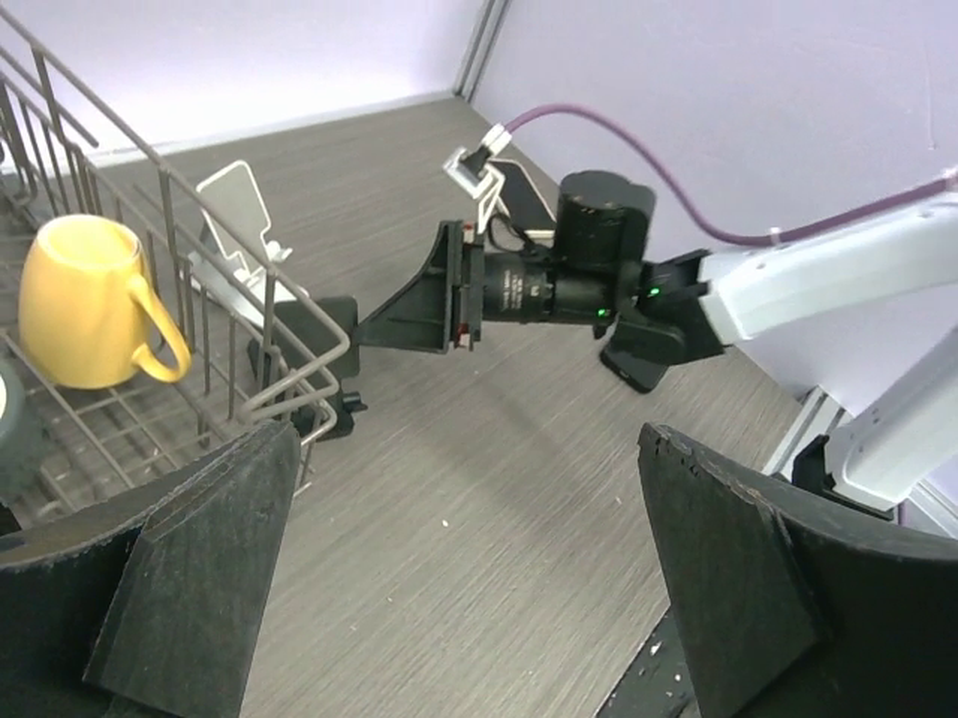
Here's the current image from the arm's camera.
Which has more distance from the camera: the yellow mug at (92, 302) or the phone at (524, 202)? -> phone
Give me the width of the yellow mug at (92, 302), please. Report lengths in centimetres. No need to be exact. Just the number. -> 9
